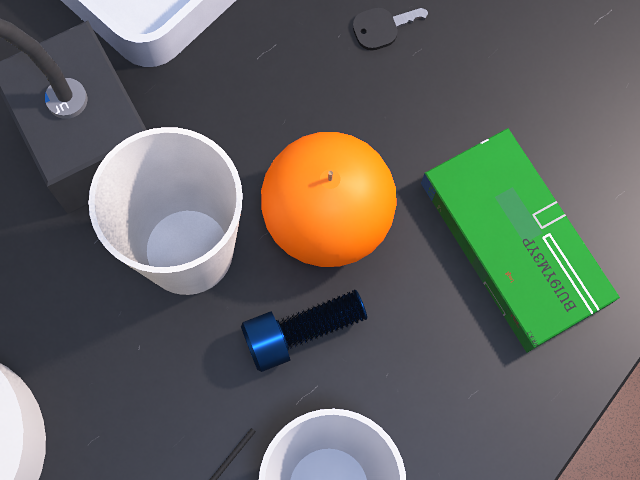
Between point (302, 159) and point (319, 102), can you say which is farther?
point (319, 102)

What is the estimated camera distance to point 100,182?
51.6cm

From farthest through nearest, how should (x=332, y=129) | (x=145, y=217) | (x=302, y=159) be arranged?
(x=332, y=129) > (x=145, y=217) > (x=302, y=159)

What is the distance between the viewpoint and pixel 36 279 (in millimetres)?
602

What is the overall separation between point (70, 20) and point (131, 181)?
0.162 meters

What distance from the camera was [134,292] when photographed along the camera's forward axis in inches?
23.66

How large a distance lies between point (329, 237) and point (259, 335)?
0.230ft

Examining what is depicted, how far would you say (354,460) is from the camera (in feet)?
1.875

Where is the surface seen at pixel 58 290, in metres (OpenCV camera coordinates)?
(-0.158, 0.031, 0.600)

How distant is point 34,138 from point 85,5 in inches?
3.96

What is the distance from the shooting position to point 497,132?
633mm

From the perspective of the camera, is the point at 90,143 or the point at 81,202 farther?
the point at 81,202

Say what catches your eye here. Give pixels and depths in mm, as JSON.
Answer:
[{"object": "bolt", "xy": [300, 327], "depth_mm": 573}, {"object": "box", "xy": [518, 240], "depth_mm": 591}]

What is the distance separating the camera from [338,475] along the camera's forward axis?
1.867 feet

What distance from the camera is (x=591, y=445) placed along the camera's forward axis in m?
1.281

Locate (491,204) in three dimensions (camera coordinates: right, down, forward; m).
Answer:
(0.103, -0.021, 0.597)

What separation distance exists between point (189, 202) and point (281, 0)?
0.513ft

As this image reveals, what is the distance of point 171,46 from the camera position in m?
0.629
